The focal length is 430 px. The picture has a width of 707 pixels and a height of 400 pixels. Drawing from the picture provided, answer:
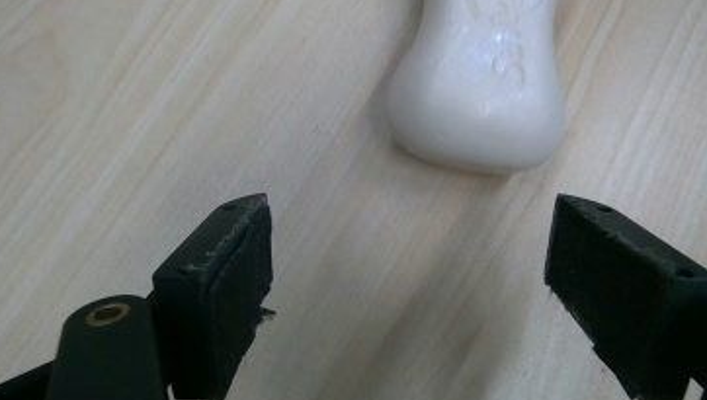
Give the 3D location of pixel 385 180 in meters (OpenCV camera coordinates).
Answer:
(0.011, -0.006, 0.140)

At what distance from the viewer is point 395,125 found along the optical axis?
0.12 meters

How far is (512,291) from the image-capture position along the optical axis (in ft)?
0.43

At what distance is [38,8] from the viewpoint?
0.524 ft

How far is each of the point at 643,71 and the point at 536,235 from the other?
2.83 inches

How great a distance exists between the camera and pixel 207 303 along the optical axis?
0.07 metres

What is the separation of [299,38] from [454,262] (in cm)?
9.5

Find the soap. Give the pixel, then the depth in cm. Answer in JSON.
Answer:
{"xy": [483, 69], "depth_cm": 11.2}

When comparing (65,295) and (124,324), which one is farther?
(65,295)

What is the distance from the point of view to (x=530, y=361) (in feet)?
0.41

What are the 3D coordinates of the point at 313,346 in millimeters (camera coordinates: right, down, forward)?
(-12, 45, 130)

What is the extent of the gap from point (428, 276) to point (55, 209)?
12.4 cm

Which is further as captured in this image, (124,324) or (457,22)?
(457,22)

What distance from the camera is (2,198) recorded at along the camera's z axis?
0.477 feet

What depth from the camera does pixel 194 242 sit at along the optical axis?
0.246 feet

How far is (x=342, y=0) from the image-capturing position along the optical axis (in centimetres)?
15.4

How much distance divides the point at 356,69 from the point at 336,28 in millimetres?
18
